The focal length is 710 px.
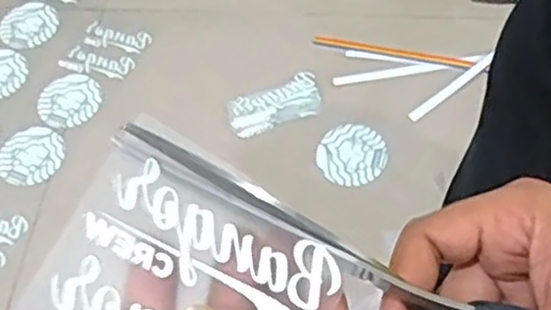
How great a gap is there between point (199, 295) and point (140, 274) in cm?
2.1

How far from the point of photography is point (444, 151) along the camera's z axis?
679mm

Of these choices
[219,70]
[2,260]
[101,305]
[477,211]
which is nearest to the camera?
[101,305]

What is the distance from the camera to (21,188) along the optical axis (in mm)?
717

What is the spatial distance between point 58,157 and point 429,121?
376mm

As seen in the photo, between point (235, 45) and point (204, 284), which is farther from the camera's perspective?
point (235, 45)

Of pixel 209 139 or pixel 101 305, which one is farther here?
pixel 209 139

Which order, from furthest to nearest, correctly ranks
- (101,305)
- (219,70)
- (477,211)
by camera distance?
(219,70), (477,211), (101,305)

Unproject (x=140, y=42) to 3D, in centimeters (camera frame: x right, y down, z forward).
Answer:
(-14.8, -12.3, 78.8)

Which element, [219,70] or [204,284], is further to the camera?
[219,70]

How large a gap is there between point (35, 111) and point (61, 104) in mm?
27

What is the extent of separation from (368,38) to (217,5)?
176 millimetres

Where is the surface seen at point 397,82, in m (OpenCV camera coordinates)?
(0.127, -0.075, 0.730)

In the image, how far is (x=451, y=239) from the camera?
0.925ft

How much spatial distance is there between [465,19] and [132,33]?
366 mm

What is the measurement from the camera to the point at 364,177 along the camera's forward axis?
677mm

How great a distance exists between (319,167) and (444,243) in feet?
1.338

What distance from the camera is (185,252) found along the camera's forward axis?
0.241m

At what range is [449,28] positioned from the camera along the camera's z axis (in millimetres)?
765

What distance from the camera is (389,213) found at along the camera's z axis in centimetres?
65.8

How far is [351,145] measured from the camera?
69.7cm

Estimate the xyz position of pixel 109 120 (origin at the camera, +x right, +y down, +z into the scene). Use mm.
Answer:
(-170, -36, 737)

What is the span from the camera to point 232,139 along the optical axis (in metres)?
0.709
